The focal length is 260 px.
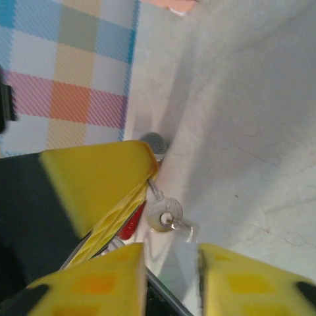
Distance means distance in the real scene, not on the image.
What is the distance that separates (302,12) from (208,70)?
139 mm

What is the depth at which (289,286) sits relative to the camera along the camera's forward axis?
0.200ft

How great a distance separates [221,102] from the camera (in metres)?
0.335

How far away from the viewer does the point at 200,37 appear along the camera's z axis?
0.388m

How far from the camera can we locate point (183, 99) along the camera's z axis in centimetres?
41.3

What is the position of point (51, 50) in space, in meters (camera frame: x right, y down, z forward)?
(-0.245, -0.247, 0.598)

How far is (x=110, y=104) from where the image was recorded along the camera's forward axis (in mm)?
677

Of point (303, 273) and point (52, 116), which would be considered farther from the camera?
point (52, 116)

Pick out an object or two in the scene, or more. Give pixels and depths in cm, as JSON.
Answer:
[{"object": "key", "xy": [164, 216], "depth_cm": 10.7}]

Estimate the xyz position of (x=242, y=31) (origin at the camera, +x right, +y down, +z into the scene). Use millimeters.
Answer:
(104, -155, 312)

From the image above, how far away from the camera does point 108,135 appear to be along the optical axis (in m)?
0.681

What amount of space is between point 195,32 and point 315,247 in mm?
338

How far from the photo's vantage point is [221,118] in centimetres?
33.2

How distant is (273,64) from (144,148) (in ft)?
0.749

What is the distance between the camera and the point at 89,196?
0.092m

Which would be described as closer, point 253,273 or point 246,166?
point 253,273

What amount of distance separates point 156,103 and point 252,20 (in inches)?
9.14

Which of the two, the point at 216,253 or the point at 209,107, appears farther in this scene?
the point at 209,107
